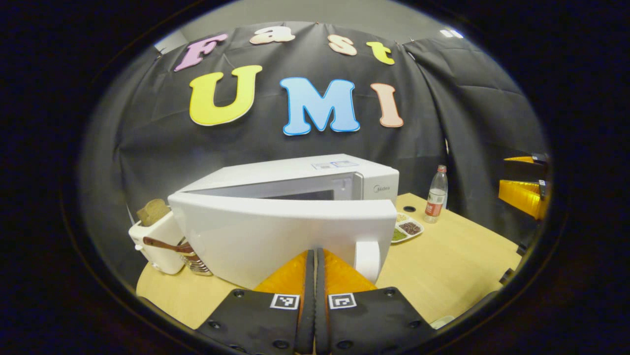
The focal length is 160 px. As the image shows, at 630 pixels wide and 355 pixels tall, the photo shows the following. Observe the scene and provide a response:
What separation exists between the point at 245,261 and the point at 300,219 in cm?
13.5

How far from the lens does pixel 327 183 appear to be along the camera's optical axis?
275 mm

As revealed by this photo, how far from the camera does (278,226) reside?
148 millimetres

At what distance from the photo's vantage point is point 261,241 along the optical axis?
0.161 meters

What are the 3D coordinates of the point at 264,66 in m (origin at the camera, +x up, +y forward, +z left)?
(0.624, 0.535, 0.242)

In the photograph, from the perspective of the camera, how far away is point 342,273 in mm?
99

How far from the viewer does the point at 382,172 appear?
26.1 cm

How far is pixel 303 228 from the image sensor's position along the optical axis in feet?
0.471

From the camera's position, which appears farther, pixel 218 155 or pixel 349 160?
pixel 218 155

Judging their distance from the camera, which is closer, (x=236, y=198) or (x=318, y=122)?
(x=236, y=198)

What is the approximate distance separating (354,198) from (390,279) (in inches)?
10.12

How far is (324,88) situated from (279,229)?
2.476 ft

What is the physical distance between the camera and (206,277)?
27.8 centimetres

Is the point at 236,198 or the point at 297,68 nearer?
the point at 236,198

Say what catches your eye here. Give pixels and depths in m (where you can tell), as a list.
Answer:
- white handle [367, 258]: 0.119 m
- utensil holder [197, 264]: 0.270 m
- white toaster [162, 231]
- white microwave [315, 175]: 0.267 m

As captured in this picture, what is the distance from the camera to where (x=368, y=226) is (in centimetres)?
13.4

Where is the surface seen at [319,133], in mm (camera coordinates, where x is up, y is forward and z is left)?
(243, 682, -24)

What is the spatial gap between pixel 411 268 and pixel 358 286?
0.360 meters
